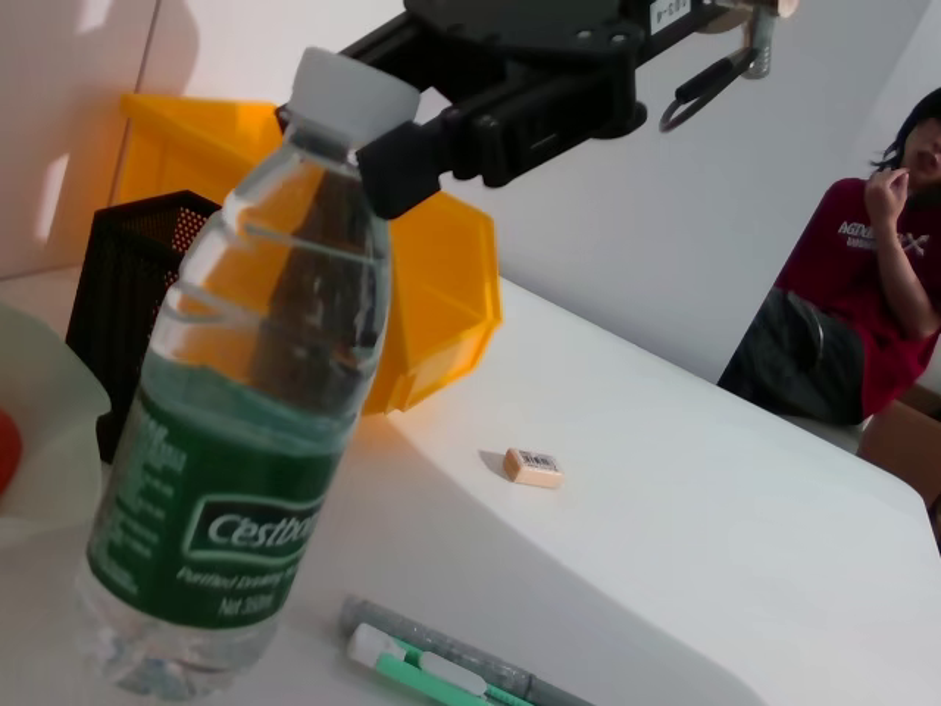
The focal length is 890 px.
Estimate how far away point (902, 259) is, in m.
1.976
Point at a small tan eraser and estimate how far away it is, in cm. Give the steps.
Pixel: (531, 469)
Edge pixels: (505, 464), (561, 474)
Apparent span = √((561 − 505)² + (474 − 464)²) = 57 px
True span ≈ 3.4 cm
Depth = focal length × true span / apparent span = 890 × 3.4 / 57 = 53.1 cm
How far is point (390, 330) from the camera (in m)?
0.461
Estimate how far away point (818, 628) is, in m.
0.514
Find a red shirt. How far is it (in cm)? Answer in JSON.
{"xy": [831, 271], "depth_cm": 211.0}
